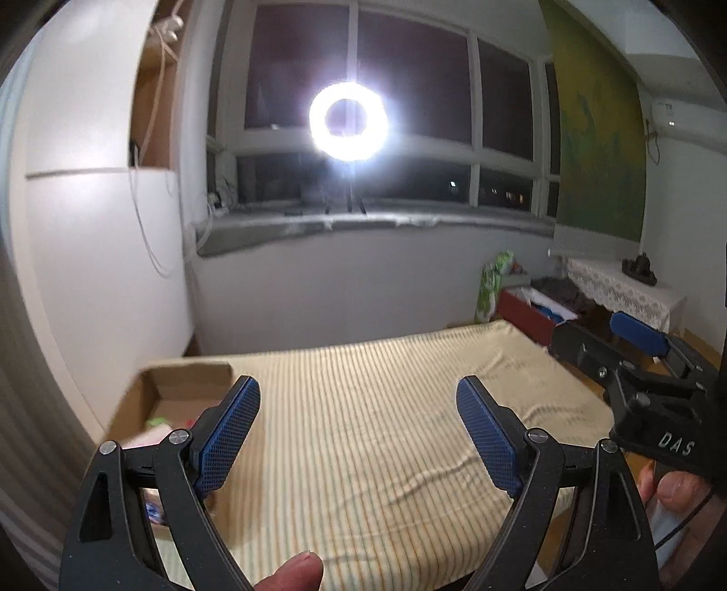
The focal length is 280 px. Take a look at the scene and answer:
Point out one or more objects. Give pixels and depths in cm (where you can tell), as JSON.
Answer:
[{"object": "striped tablecloth", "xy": [364, 409], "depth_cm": 37.1}, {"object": "white cabinet", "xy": [91, 227]}, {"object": "brown cardboard box", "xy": [182, 382], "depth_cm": 34.9}, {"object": "ring light", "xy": [348, 121]}]

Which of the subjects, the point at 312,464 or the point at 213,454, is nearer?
the point at 213,454

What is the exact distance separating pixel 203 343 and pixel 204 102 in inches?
35.79

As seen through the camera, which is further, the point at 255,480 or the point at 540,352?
the point at 540,352

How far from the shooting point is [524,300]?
907mm

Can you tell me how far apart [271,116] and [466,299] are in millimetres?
1362

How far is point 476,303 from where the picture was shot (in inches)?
42.95

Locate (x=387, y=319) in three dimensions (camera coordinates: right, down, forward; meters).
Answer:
(0.105, 0.062, 1.006)

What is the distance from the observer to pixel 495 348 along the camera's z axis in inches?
19.58

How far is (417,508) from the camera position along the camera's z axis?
8.93 inches

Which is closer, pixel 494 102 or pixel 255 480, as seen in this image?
pixel 255 480

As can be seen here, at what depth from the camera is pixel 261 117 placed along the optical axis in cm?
121.9

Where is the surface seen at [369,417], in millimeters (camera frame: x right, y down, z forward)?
(15, 155, 356)

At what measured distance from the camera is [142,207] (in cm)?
46.3

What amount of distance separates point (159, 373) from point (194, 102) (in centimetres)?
88.1

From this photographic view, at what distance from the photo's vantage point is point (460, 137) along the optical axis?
1526mm

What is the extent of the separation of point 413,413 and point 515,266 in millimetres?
891

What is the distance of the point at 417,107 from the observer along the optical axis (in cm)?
139.0
